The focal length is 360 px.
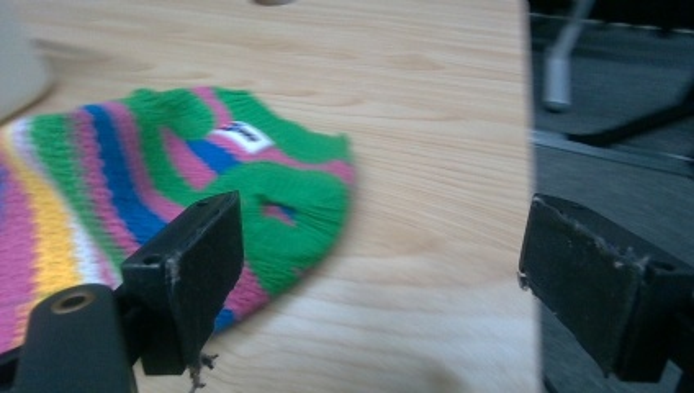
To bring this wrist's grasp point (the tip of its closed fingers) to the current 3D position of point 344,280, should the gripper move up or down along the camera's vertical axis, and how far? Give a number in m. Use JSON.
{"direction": "down", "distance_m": 0.029}

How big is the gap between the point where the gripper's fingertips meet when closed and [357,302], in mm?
47

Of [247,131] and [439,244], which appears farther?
[247,131]

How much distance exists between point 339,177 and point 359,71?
124 mm

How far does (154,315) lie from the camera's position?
0.065 metres

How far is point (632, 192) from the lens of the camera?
100.5 cm

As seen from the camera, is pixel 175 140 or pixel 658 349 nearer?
pixel 658 349

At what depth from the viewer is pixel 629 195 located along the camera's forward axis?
99.9cm

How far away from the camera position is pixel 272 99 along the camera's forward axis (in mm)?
243

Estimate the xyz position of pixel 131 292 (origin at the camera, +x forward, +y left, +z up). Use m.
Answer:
(0.063, 0.038, -0.017)

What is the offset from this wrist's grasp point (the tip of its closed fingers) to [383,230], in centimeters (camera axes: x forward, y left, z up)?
(5.5, -0.9, -0.9)

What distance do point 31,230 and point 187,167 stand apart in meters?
0.070

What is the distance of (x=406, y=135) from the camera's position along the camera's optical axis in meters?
0.216

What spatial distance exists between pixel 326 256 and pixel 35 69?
24.0cm

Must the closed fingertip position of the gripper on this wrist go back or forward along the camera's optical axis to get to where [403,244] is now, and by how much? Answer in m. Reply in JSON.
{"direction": "forward", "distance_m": 0.049}

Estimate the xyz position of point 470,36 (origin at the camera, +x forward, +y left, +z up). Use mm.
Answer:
(311, -109, 140)

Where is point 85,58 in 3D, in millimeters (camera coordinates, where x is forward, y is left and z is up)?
(286, 211, 112)

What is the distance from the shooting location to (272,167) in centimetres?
18.1

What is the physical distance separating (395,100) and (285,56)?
0.345 ft

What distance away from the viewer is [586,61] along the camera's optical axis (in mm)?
1511

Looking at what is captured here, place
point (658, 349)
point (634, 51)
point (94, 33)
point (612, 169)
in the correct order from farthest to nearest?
1. point (634, 51)
2. point (612, 169)
3. point (94, 33)
4. point (658, 349)

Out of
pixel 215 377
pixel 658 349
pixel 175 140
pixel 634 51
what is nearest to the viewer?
pixel 658 349

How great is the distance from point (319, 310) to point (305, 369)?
0.074 ft

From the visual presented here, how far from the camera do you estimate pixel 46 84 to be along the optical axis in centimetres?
24.5

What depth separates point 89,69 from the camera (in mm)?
273

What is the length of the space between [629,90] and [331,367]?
66.99 inches
